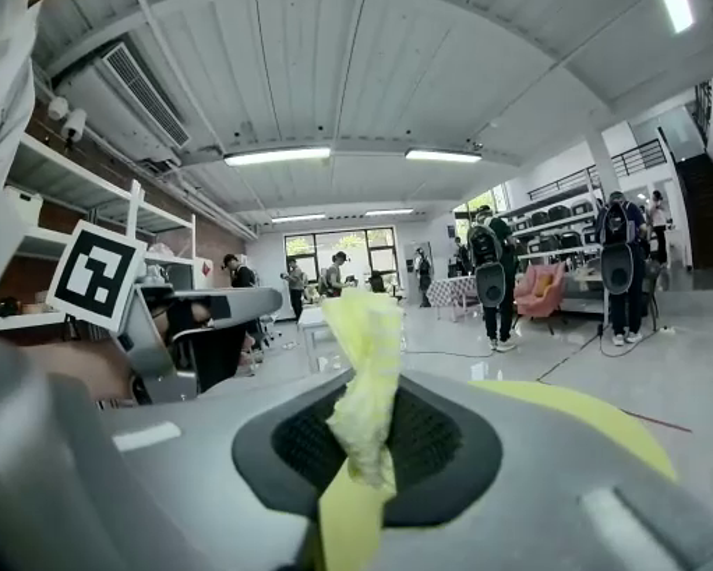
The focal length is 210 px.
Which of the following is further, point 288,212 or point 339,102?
point 288,212

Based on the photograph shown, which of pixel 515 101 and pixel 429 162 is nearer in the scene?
pixel 515 101

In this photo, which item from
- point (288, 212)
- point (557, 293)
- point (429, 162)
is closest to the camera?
point (557, 293)

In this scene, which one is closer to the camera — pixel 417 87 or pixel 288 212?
pixel 417 87

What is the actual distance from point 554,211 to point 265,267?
232.87 inches

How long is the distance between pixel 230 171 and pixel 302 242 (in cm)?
247.8

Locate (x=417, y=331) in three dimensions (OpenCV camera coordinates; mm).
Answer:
(987, 762, 3315)

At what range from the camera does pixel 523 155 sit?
2.700 meters

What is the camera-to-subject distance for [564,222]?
6.773 feet

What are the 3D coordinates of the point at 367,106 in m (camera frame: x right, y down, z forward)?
(0.087, -1.917, 1.804)

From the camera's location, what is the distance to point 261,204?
3806 millimetres

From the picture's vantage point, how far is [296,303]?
211.50 inches

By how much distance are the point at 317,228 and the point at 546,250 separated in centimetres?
467.4

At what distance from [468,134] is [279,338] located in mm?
4634

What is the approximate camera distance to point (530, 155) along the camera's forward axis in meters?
2.585

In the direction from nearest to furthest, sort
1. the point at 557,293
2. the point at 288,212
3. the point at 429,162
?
the point at 557,293 < the point at 429,162 < the point at 288,212

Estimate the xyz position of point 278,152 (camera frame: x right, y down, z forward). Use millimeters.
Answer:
(-849, -1371, 1908)

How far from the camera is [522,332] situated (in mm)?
2268

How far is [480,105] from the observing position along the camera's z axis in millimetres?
1680

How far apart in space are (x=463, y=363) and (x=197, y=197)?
410.8 centimetres

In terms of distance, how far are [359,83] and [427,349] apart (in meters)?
3.063

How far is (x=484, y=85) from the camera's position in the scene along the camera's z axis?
1.377 meters

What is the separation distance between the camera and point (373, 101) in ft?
5.640
